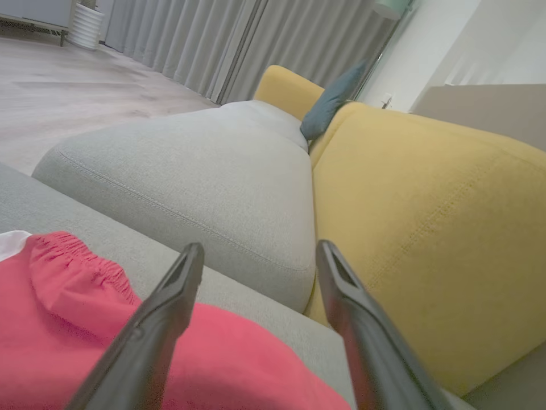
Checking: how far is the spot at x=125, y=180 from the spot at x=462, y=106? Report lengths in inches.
Roughly 46.8 in.

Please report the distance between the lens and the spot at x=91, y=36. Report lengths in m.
Roughly 2.668 m.

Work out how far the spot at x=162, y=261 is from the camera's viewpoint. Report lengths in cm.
Roughly 31.7 cm.

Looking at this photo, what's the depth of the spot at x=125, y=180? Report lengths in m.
Roughly 0.473 m.

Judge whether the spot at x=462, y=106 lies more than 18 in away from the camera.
Yes.

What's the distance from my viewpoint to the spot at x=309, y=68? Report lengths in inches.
Roughly 129.1 in.

